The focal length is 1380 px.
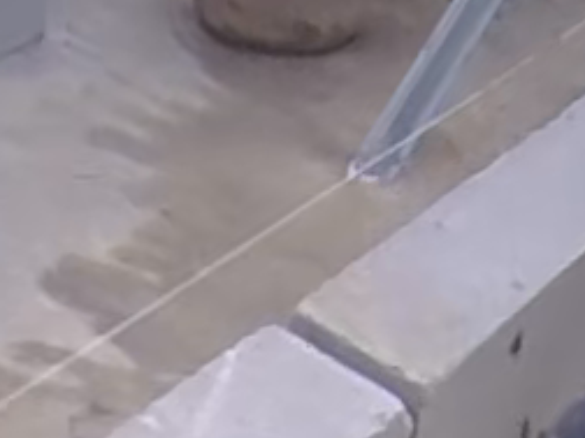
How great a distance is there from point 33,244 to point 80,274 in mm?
54

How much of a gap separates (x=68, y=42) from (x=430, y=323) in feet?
2.459

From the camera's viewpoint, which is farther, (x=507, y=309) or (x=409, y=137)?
(x=409, y=137)

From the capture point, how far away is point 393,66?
4.839 feet

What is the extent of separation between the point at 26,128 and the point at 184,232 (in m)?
0.208

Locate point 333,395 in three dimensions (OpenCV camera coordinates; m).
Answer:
(0.023, 0.099, 0.787)

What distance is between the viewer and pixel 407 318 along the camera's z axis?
0.838 metres

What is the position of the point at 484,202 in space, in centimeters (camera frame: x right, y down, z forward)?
(13.3, -1.2, 97.0)

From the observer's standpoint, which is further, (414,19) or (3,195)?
(414,19)

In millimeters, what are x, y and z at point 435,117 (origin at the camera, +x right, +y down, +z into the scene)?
(145, -104, 1408)

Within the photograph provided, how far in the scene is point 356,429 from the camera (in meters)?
0.766

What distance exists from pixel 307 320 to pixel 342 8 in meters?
0.795

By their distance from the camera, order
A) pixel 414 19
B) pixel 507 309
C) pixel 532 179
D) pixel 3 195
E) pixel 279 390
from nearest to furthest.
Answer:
pixel 279 390
pixel 507 309
pixel 532 179
pixel 3 195
pixel 414 19

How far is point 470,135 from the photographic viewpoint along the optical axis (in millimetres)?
1452

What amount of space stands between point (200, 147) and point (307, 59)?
0.659ft

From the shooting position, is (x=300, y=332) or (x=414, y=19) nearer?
(x=300, y=332)

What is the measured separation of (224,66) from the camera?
58.31 inches

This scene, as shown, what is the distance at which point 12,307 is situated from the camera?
113.2 cm

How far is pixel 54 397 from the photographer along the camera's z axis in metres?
1.032

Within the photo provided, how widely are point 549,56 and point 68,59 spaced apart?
56.5cm

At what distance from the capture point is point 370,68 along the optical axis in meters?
1.483

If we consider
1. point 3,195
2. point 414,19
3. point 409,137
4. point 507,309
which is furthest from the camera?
point 414,19

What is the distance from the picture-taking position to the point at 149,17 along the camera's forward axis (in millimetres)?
1596
